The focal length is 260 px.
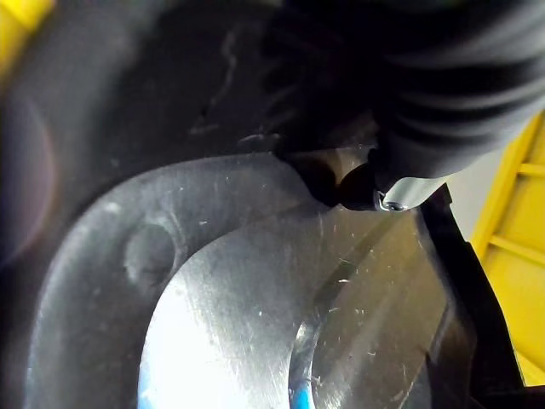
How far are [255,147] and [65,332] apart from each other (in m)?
0.079

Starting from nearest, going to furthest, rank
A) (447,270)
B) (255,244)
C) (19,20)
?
1. (19,20)
2. (255,244)
3. (447,270)

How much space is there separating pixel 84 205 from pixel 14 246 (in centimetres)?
1.6

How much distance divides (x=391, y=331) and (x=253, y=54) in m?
0.144

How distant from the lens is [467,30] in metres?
0.045

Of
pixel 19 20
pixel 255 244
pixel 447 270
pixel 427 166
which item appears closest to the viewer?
pixel 19 20

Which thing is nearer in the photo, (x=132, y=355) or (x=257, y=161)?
(x=132, y=355)

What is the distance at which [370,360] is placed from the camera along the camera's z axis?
125 millimetres

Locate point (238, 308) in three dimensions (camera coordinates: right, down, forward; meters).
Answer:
(-0.013, 0.032, 0.087)

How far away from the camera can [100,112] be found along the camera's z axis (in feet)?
0.198

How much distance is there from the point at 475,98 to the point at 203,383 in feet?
0.334

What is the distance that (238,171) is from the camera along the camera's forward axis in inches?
3.69

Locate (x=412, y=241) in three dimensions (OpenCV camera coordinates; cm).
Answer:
(8.2, 1.7, 15.6)

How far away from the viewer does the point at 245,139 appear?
0.312ft

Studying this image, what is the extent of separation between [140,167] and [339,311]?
0.100m

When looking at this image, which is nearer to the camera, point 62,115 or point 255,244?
point 62,115

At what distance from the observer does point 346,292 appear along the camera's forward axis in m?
0.123

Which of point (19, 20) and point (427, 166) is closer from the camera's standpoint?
point (19, 20)

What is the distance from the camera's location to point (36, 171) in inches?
2.09

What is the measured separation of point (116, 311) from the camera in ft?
0.223

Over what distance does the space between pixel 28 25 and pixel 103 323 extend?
65 mm

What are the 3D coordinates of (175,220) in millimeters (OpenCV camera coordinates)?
(-31, 2, 78)

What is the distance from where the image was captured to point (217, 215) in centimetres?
8.7
